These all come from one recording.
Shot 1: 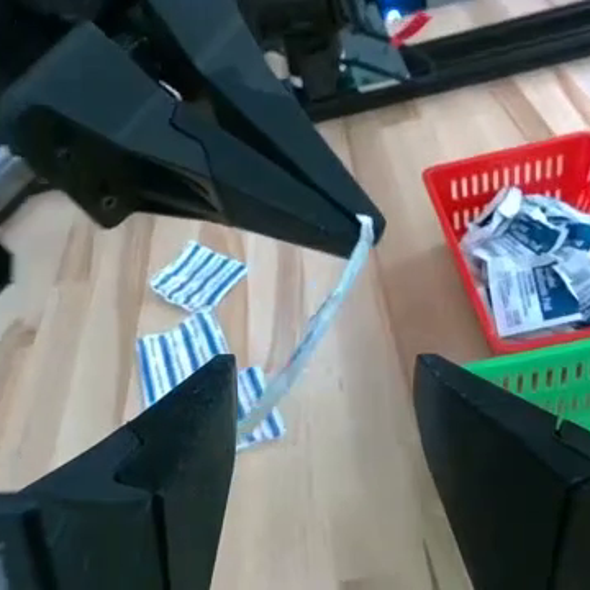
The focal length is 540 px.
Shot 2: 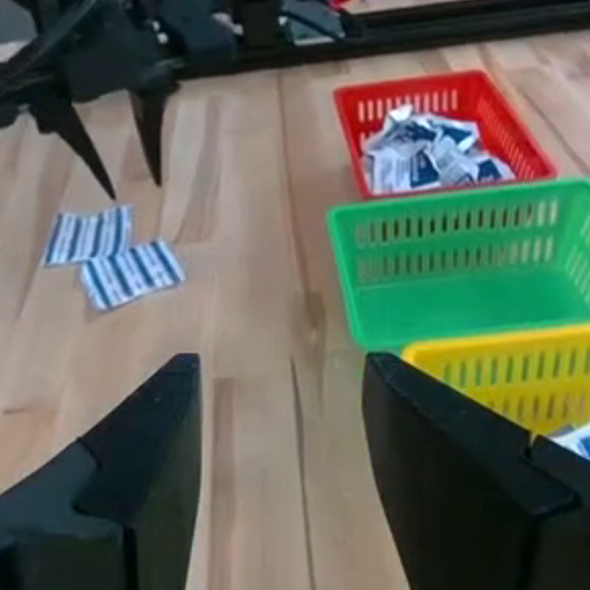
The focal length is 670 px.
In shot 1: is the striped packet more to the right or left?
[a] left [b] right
[a] left
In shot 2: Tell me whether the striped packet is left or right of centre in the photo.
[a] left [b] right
[a] left
